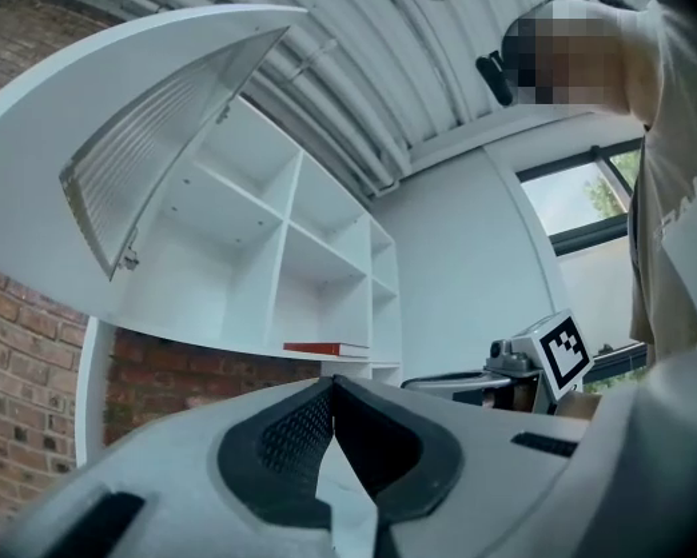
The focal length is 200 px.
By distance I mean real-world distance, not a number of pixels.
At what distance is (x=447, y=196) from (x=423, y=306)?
0.804 m

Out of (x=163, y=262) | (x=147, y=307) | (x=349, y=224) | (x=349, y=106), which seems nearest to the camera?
(x=147, y=307)

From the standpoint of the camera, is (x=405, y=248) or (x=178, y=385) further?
(x=405, y=248)

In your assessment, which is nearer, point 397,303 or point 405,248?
point 397,303

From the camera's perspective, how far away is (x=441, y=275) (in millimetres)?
1217

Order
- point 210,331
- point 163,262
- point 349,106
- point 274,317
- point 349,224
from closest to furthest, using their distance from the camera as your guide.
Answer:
point 163,262 → point 210,331 → point 274,317 → point 349,224 → point 349,106

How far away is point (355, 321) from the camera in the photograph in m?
0.729

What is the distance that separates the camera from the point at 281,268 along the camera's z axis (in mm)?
718

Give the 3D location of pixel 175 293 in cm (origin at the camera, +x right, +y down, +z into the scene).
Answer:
(-44.0, 3.7, 40.8)

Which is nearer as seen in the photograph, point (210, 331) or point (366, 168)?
point (210, 331)

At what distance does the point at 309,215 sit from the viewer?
886 mm

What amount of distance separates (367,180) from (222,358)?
4.759 feet

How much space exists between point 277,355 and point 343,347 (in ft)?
0.706

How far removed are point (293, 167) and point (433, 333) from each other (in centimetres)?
110.4

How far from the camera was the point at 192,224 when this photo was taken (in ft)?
1.494

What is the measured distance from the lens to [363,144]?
114.8 cm

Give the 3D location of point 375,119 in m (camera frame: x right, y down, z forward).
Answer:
(0.179, -0.918, 0.991)

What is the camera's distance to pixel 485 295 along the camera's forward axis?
1038 millimetres

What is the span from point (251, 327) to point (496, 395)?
1.386 feet

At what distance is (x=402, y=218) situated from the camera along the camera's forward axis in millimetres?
1516

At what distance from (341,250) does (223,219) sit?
1.759 ft

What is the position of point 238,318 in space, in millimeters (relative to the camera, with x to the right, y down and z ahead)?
(-269, 99, 447)

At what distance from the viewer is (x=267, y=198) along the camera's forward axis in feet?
1.988
